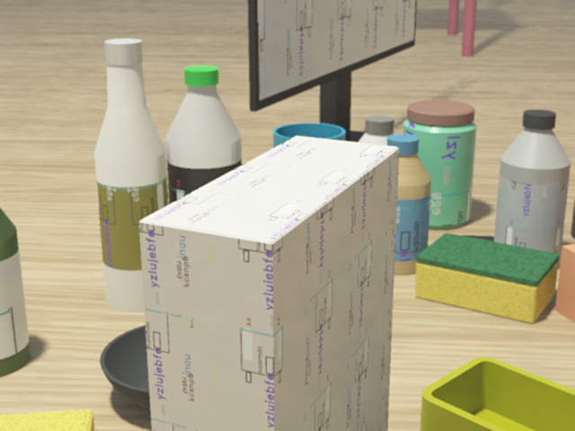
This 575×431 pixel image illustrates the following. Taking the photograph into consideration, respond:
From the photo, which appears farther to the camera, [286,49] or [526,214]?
[286,49]

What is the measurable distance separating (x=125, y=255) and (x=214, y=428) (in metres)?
0.40

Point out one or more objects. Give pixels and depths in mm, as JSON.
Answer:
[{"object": "monitor", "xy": [322, 49], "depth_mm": 1115}, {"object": "sponge", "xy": [487, 277], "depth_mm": 753}]

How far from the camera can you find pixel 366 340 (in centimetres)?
45.0

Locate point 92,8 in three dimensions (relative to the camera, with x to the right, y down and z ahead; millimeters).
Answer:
(-702, -744, 3151)

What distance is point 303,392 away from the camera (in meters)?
0.38

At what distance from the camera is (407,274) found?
84.3 cm

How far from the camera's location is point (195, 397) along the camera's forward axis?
0.37 meters

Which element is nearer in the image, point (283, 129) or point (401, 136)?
point (401, 136)

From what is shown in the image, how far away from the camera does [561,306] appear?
759 millimetres

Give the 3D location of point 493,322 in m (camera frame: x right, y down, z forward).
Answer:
(0.175, 0.091, 0.747)

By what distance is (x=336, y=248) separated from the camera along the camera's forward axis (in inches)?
15.38

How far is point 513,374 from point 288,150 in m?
0.25

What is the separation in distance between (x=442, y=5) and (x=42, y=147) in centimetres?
222.4

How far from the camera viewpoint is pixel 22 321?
0.67m

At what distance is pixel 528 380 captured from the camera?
581mm

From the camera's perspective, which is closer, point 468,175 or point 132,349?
point 132,349

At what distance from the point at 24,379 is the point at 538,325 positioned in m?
0.42
